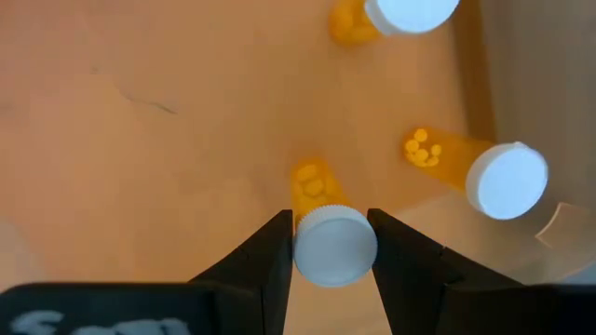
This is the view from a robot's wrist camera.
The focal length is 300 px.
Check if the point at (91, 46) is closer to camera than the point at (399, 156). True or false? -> True.
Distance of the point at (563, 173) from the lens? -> 11.7 cm.
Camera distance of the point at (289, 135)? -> 14.9 cm.
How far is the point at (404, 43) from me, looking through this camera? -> 14.3 cm.
